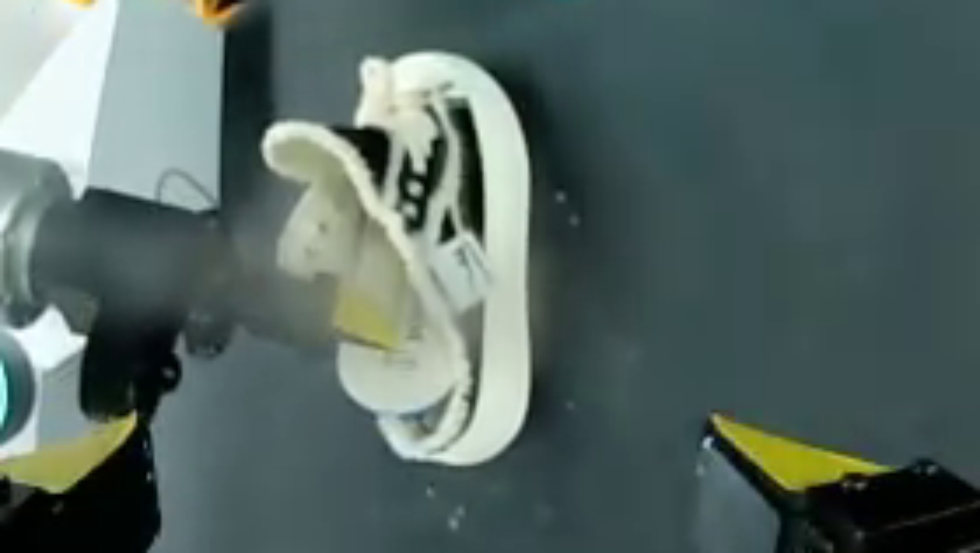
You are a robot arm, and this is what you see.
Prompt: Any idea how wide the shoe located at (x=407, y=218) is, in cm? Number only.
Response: 13.5

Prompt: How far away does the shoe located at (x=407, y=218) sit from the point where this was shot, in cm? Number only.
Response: 37.8

